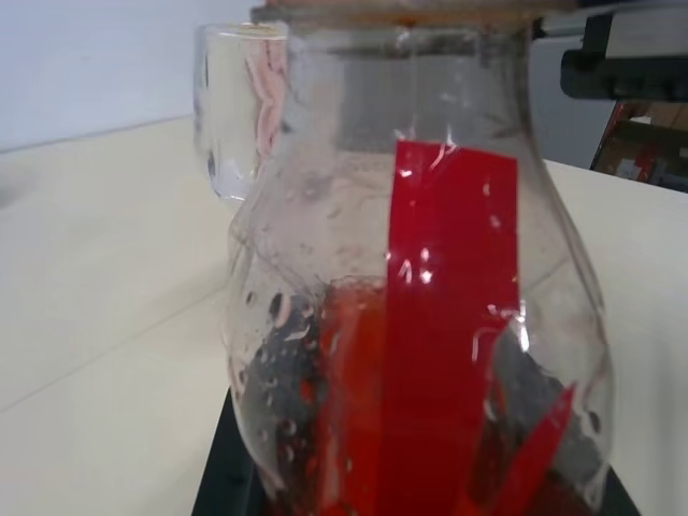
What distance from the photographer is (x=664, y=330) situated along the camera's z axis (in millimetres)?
304

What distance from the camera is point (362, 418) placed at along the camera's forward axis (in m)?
0.062

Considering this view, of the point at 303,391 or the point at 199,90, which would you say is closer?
the point at 303,391

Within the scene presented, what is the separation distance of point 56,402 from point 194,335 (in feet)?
0.266

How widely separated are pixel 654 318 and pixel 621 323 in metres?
0.028

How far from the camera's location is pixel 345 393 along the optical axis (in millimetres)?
66

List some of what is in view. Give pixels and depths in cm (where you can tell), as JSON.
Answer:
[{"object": "red drink", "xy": [349, 409], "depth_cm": 6.4}, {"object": "wine glass", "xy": [238, 113]}]

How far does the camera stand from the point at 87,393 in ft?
0.771

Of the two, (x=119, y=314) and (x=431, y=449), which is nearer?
(x=431, y=449)

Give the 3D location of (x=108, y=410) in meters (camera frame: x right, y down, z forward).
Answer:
(-0.128, 0.081, 0.227)

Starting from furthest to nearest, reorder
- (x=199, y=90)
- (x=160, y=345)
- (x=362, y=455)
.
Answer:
(x=160, y=345) → (x=199, y=90) → (x=362, y=455)

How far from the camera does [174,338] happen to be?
0.907ft

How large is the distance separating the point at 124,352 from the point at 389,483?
25.4cm

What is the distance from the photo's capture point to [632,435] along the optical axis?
0.751ft

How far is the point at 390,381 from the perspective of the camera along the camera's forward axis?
2.74 inches

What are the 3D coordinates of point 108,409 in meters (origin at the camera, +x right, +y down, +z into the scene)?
(-0.128, 0.080, 0.227)

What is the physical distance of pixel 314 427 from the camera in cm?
6.2

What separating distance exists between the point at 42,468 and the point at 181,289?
144mm
